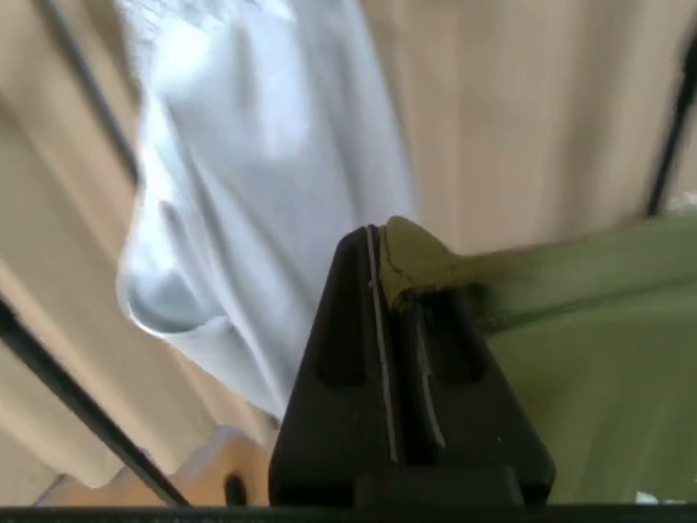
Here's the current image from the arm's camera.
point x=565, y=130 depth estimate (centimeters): 76.7
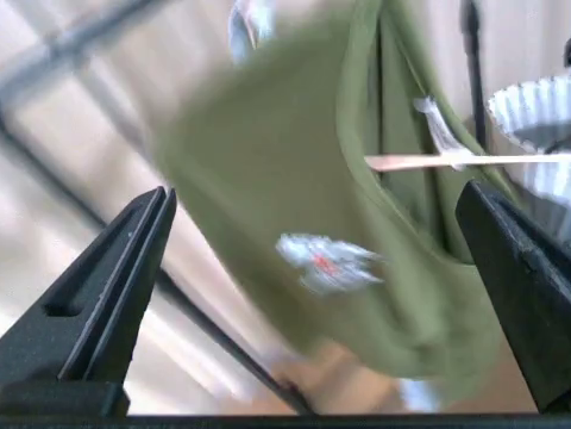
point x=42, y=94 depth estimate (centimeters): 58.8
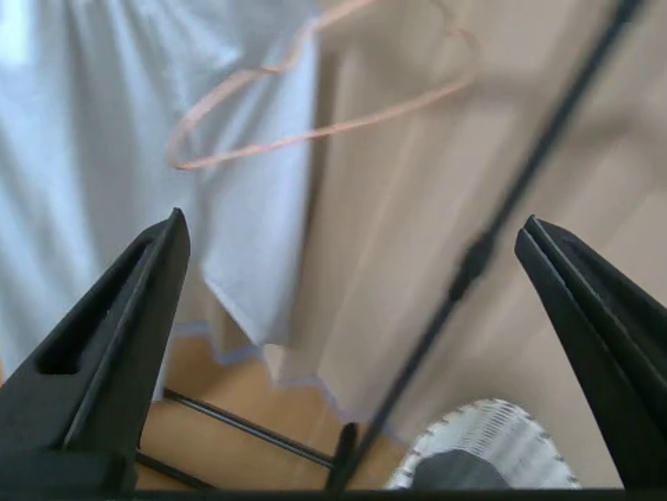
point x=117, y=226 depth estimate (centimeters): 62.1
